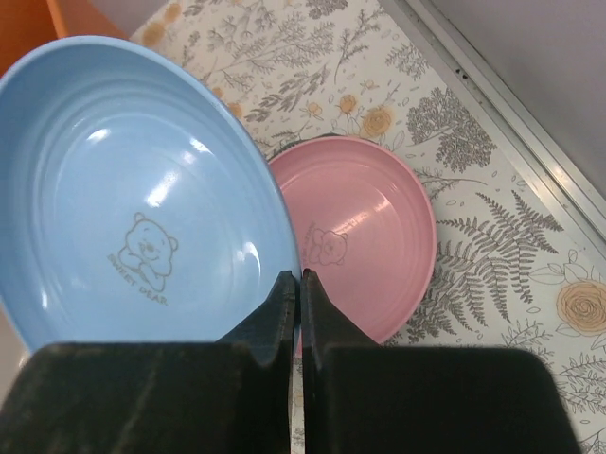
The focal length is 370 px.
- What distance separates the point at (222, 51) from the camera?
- 464 millimeters.
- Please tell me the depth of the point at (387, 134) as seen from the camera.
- 364 millimeters.
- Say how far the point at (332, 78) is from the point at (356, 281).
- 221 millimeters.
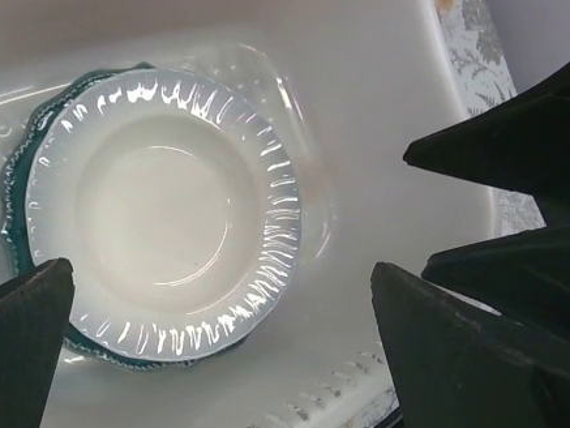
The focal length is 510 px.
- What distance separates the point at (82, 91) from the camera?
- 289 millimeters.
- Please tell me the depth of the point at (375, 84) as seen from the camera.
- 403 millimeters.
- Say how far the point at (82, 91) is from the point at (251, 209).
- 136 millimeters.
